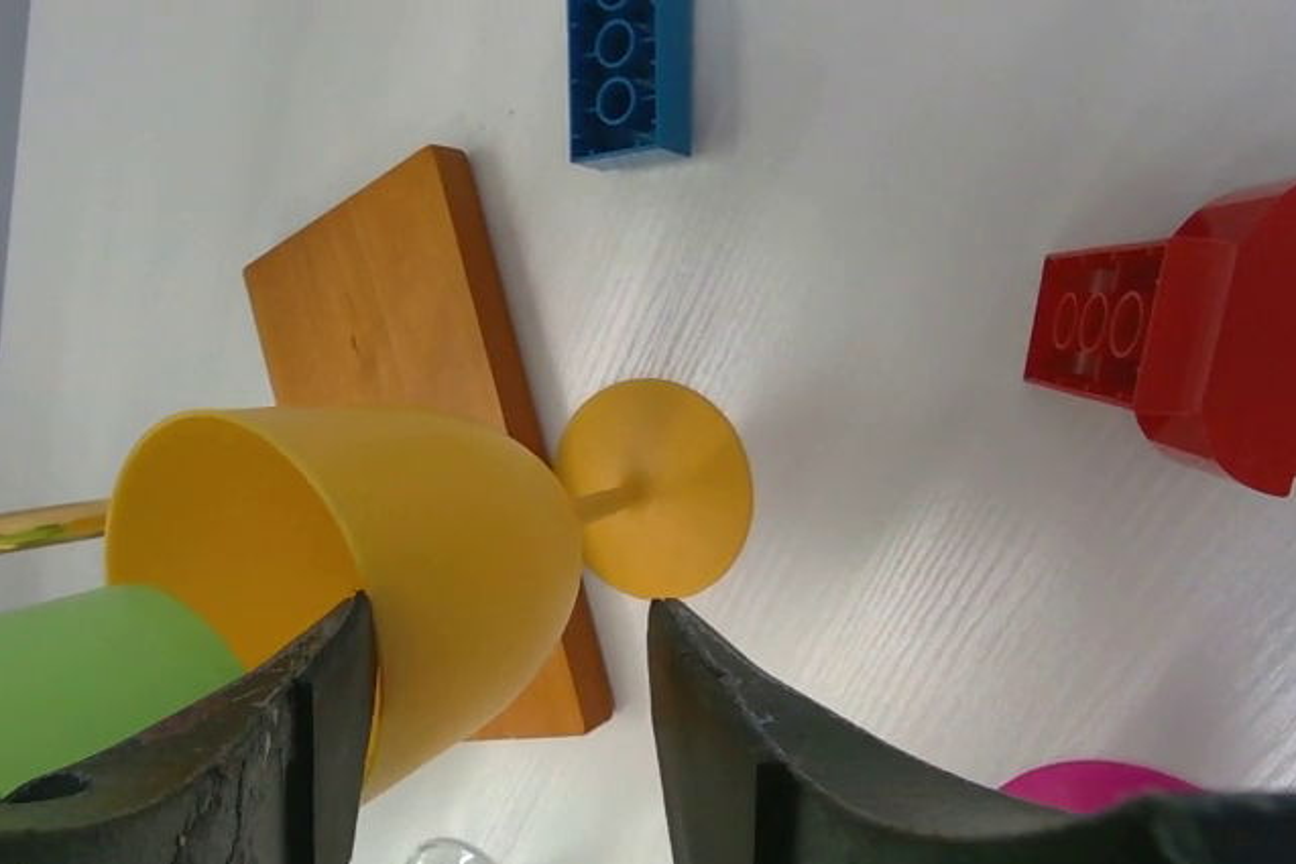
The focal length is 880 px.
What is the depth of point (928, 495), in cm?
24.1
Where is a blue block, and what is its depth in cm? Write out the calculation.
Pixel: (645, 106)
Edges: (570, 84), (690, 84)
Span in pixels = 690 - 570 = 120 px
True span ≈ 3.6 cm
Depth = focal length × true span / span in pixels = 880 × 3.6 / 120 = 26.4 cm
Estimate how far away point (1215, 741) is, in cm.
21.0
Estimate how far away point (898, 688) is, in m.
0.254
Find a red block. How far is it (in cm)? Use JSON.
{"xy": [1185, 324], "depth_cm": 16.1}
